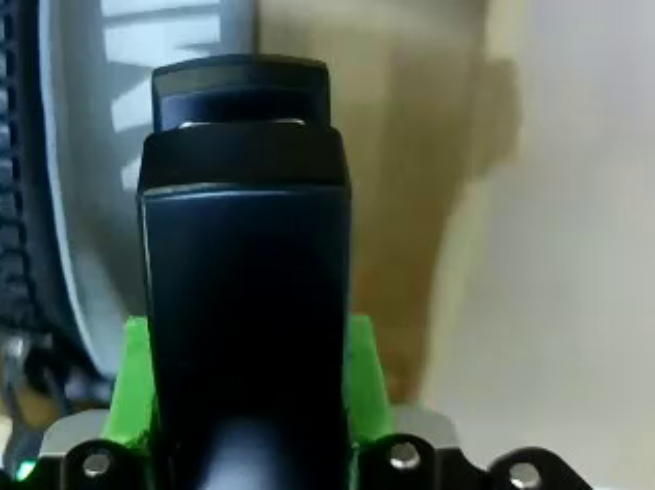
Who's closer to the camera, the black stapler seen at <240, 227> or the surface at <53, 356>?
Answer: The black stapler seen at <240, 227>.
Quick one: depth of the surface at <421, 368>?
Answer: 26.9 cm.
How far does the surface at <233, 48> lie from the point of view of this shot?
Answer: 22.4 cm.
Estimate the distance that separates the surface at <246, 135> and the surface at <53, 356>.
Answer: 10.1 cm.
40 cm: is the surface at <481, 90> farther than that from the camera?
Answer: No.
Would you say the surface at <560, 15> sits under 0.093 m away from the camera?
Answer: No.
